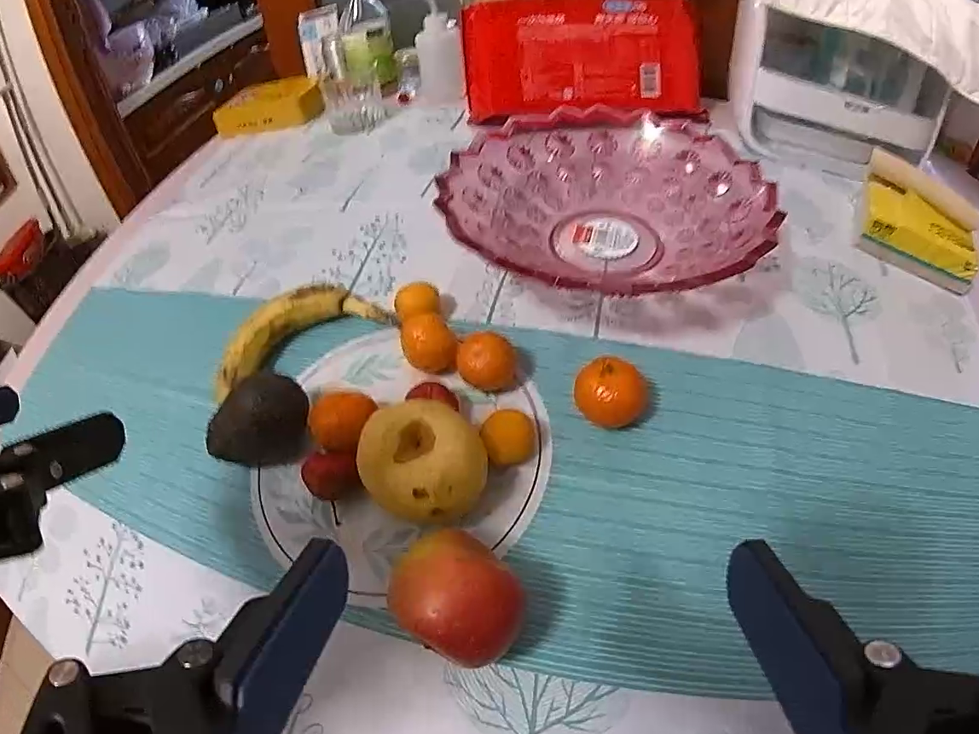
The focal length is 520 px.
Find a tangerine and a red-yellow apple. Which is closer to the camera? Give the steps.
Tangerine: at (609, 387), depth ~ 30.7 cm
Red-yellow apple: at (452, 595), depth ~ 21.3 cm
Compare the depths: 21.3 < 30.7
Closer: red-yellow apple
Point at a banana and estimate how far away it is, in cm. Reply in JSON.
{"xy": [305, 307], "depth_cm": 37.3}
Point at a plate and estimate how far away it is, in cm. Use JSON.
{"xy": [580, 199], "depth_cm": 46.6}
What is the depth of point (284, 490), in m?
0.311
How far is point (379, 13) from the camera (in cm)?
57.8
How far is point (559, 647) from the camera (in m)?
0.254
